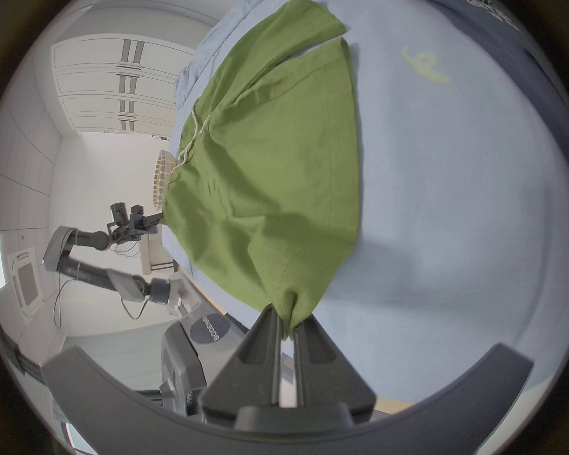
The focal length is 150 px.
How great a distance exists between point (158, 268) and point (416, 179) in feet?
11.792

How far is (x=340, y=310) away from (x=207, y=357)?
0.218m

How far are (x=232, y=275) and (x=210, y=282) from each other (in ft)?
0.478

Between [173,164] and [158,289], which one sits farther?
[173,164]

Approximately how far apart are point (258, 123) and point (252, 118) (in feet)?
0.056

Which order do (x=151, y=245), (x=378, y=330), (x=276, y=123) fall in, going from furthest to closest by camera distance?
1. (x=151, y=245)
2. (x=276, y=123)
3. (x=378, y=330)

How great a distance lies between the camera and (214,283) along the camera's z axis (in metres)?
0.257

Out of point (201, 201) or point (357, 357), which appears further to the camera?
point (201, 201)

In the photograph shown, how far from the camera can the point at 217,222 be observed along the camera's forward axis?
20.4 centimetres

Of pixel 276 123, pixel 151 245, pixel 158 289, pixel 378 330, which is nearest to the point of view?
pixel 378 330

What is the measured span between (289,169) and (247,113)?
113mm

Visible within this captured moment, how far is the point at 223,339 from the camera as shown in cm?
20.2

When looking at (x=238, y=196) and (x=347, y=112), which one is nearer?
(x=347, y=112)

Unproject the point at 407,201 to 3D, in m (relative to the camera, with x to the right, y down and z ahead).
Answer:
(0.066, -0.014, 0.068)

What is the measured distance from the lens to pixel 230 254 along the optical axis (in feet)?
0.514

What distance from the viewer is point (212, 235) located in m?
0.206

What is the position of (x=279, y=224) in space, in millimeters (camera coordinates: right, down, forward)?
(-4, -3, 123)

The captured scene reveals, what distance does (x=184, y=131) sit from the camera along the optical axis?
0.347m

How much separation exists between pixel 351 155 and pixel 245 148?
13.0 centimetres

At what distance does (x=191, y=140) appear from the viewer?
12.10 inches

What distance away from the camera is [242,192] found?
159 mm

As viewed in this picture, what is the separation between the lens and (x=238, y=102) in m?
0.157

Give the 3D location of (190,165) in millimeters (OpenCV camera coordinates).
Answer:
(-226, -148, 316)
